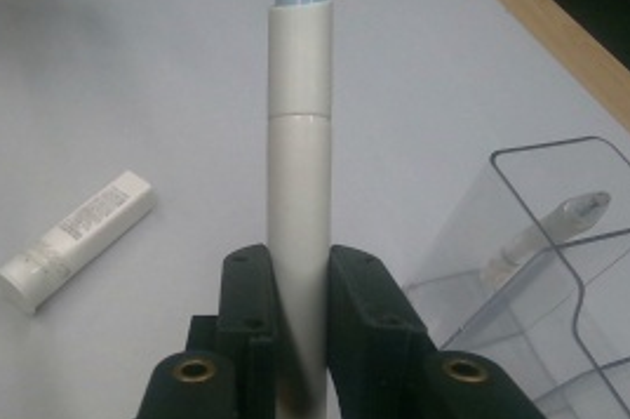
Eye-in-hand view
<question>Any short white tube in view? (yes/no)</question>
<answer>yes</answer>
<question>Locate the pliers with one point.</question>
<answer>The camera can't see the pliers from here.</answer>
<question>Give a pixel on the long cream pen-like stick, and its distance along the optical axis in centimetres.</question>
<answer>(299, 175), 10 cm</answer>
